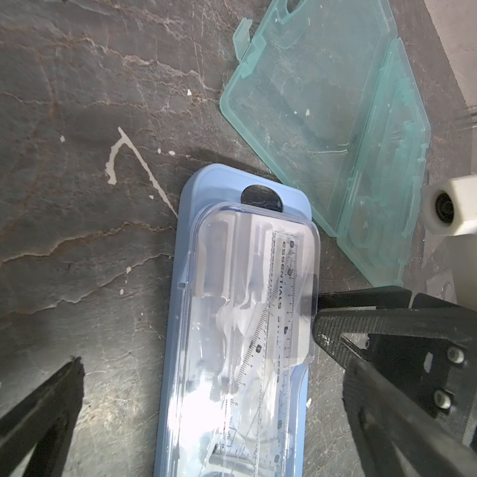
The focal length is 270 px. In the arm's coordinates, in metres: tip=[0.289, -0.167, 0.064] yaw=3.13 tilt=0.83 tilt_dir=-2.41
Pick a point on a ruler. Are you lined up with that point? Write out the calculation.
Ruler: pixel (248, 444)
Going straight down, the gripper lands at: (162, 346)
Error right in the picture ≈ 0.053 m
Error up in the picture ≈ -0.062 m
Picture right, in the arm's axes = (cos(yaw), sin(yaw)) = (cos(3.13), sin(3.13)) = (-1.000, 0.012)
Picture up, in the arm's axes = (-sin(yaw), cos(yaw)) = (-0.012, -1.000)
Move = error right × picture right + error up × picture up = 0.053 × (-1.000, 0.012) + (-0.062) × (-0.012, -1.000) = (-0.052, 0.063) m
Target = tip + move = (0.289, -0.167) + (-0.052, 0.063) = (0.237, -0.104) m
Distance to move = √((-0.052)² + 0.063²) = 0.082 m
Lined up (within 0.02 m)? 0.082 ≥ 0.02, so no
